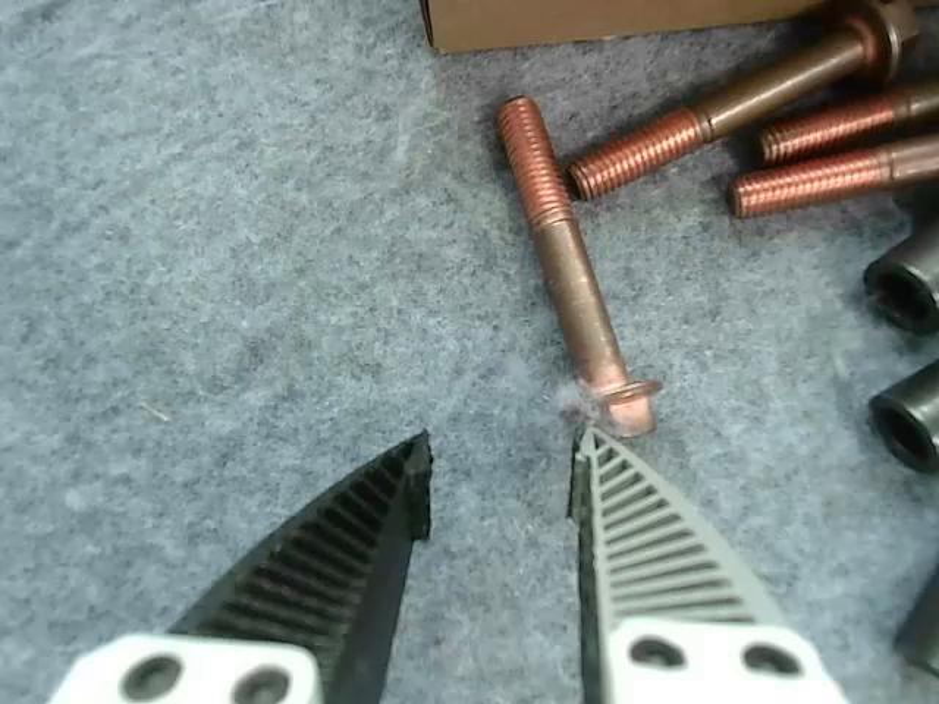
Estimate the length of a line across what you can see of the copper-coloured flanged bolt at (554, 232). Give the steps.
True size ~ 7.4 cm
Edge pixels: (501, 110), (642, 433)
Size in the image = sqrt((642 - 501)**2 + (433 - 110)**2) = 352 px
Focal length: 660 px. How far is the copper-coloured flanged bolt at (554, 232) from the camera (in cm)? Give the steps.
Distance from the camera = focal length * true size / size in the image = 660 * 7.4 / 352 = 13.9 cm
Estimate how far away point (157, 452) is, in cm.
14.1
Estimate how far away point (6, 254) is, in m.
0.15
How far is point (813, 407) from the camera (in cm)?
13.8
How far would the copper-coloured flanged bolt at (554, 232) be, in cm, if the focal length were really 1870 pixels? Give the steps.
Distance from the camera = focal length * true size / size in the image = 1870 * 7.4 / 352 = 39.3 cm
